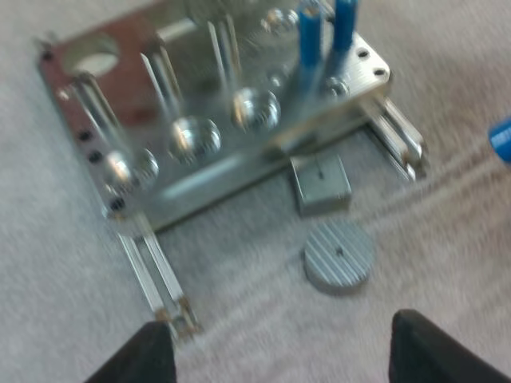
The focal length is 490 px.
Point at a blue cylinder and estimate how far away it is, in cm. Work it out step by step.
Pixel: (343, 40)
Endpoints: (335, 25), (355, 26)
Apparent size = sqrt((355 - 335)^2 + (26 - 25)^2) = 20 px
Actual size: about 1.6 cm
Distance from the camera = focal length * actual size / apparent size = 490 * 1.6 / 20 = 39.2 cm
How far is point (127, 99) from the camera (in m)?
0.39
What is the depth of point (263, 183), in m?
0.41
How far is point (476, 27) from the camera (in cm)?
47.3
